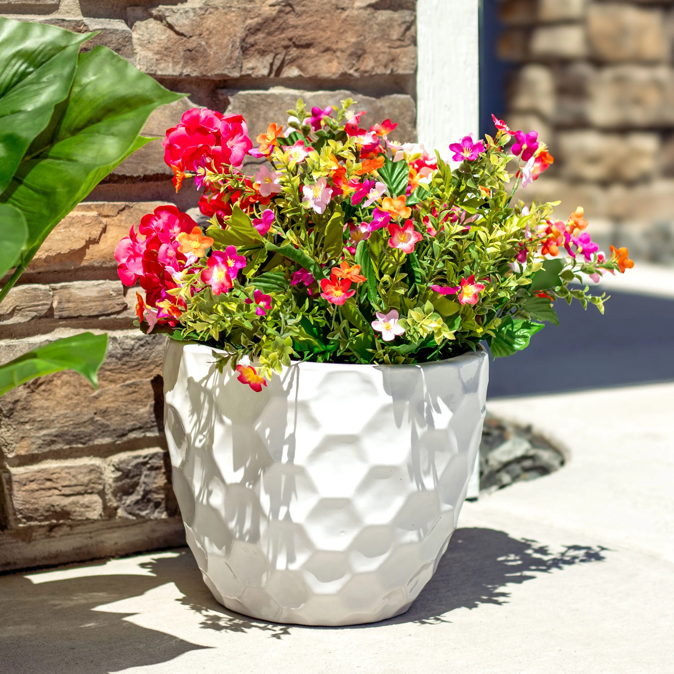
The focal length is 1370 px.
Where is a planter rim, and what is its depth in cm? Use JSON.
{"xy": [350, 364], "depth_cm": 121.1}
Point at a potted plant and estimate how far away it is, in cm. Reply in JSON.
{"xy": [338, 346], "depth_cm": 125.5}
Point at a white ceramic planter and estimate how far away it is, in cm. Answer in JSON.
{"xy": [320, 480], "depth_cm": 121.8}
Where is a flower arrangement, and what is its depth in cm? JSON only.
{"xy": [354, 244], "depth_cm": 124.6}
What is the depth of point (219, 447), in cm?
124.9
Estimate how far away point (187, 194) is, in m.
1.456
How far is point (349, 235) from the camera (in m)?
1.261
